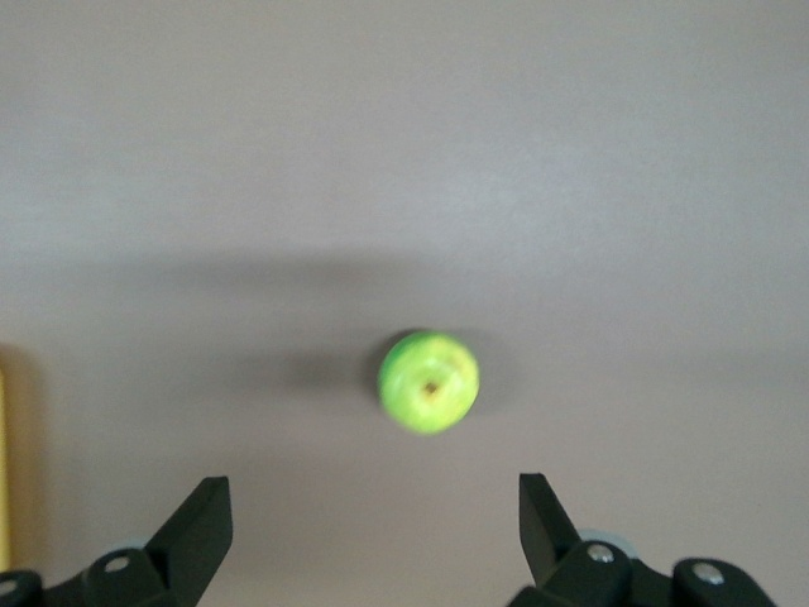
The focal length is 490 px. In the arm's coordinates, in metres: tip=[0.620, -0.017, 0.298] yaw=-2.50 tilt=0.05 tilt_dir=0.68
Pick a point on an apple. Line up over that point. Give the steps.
Apple: pixel (427, 372)
Going straight down, the gripper lands at: (407, 345)
Error right in the image ≈ 0.016 m
Error up in the image ≈ -0.018 m
Image right, in the arm's axes = (cos(yaw), sin(yaw)) = (cos(-2.50), sin(-2.50)) = (-0.801, -0.598)
Image up, in the arm's axes = (-sin(yaw), cos(yaw)) = (0.598, -0.801)
Move = error right × image right + error up × image up = 0.016 × (-0.801, -0.598) + (-0.018) × (0.598, -0.801) = (-0.024, 0.005) m
Goal = tip + move = (0.620, -0.017) + (-0.024, 0.005) = (0.596, -0.012) m
Length of the move = √((-0.024)² + 0.005²) = 0.025 m
Already lined up (within 0.02 m)? 0.025 ≥ 0.02, so no
